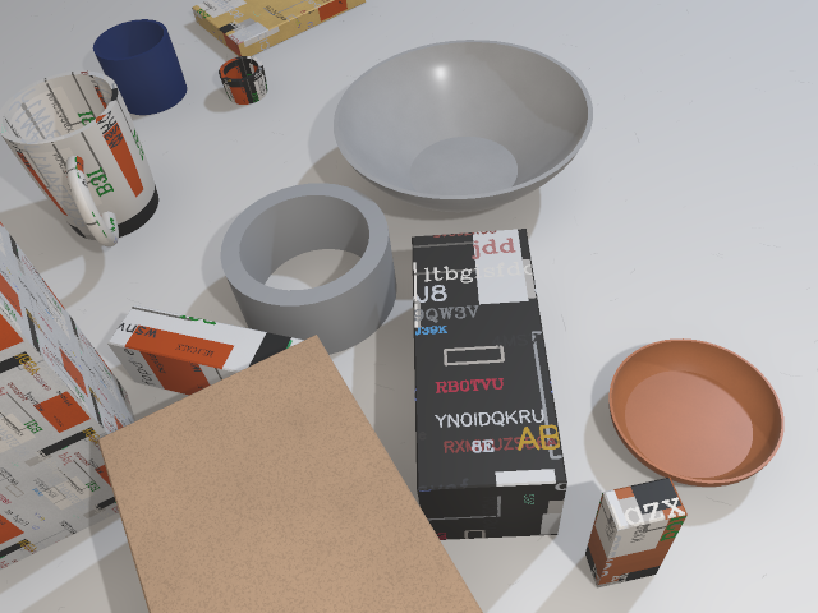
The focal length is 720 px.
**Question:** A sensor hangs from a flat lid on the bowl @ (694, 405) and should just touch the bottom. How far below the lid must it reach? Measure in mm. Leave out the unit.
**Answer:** 16

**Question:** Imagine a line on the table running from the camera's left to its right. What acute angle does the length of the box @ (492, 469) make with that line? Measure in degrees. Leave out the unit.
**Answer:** 89

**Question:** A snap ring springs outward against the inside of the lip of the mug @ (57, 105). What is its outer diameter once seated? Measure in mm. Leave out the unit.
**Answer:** 68

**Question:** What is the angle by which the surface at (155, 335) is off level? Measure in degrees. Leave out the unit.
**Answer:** 0

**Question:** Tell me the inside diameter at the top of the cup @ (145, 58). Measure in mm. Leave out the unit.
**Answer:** 53

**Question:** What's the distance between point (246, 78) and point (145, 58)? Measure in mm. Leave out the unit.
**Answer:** 77

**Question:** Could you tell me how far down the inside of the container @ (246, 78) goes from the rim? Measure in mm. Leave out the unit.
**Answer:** 18

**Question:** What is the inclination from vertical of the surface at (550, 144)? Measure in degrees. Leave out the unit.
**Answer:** 44

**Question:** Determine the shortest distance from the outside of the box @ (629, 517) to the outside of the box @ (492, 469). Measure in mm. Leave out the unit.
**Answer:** 15

